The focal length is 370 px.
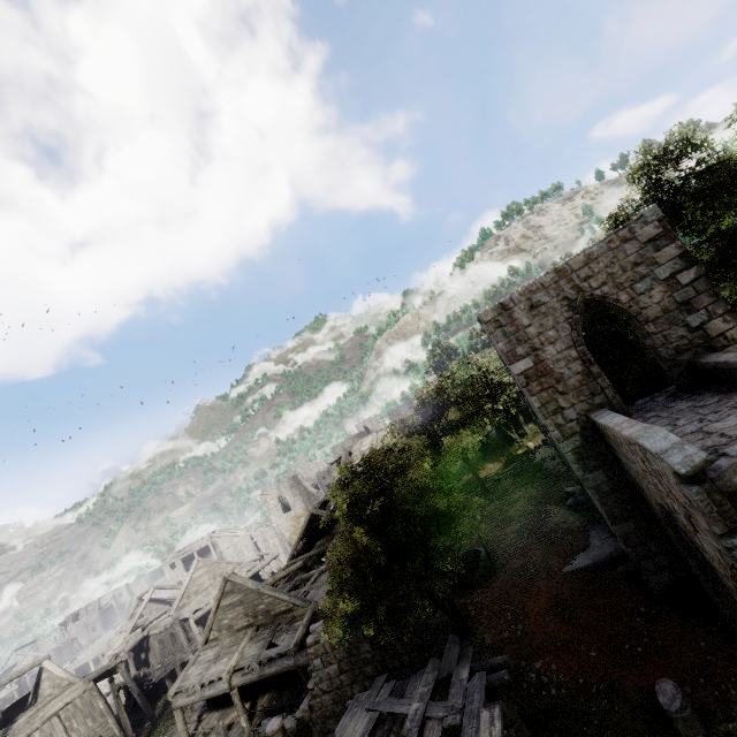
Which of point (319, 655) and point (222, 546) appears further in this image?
point (222, 546)

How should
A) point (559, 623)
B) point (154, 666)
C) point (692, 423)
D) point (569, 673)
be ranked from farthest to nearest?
point (154, 666) → point (559, 623) → point (569, 673) → point (692, 423)

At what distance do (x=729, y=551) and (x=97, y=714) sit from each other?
38635mm

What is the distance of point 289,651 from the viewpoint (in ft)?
55.1

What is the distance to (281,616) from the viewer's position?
19.5 meters

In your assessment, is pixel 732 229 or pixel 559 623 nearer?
pixel 732 229

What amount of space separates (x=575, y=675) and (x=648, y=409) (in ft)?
26.2

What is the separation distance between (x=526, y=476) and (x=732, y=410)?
1612cm

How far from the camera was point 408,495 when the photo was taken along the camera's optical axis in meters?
11.4

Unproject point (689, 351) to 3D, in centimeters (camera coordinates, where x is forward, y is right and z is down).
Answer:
(1093, 951, -50)

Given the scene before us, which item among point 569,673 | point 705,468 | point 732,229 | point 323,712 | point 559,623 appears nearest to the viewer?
point 705,468

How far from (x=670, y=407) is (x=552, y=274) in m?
5.16

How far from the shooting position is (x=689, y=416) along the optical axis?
910 centimetres

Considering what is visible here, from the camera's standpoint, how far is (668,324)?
1109cm

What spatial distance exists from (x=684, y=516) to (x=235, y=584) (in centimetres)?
2108

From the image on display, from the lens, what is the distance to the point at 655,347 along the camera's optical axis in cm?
1126

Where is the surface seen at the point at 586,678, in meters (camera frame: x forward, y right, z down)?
(10.24, 6.07, 8.63)

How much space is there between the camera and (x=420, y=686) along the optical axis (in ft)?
33.1

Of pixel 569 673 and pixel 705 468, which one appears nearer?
pixel 705 468

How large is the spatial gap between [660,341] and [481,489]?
16.3m

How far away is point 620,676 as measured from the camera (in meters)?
9.89

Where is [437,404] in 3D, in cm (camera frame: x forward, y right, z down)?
(2497, 464, 246)

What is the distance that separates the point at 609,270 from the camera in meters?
11.6
